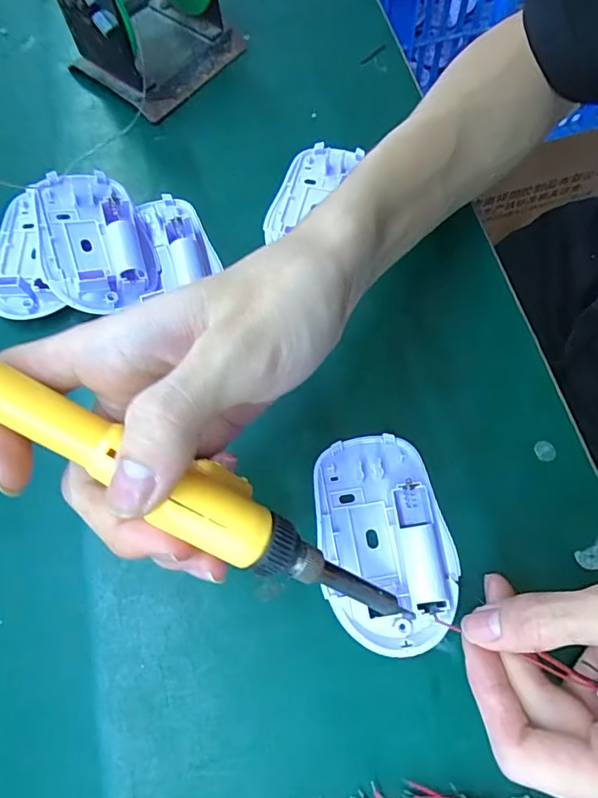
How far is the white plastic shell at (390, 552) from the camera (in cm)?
23.3
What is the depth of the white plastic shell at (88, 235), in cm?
28.7
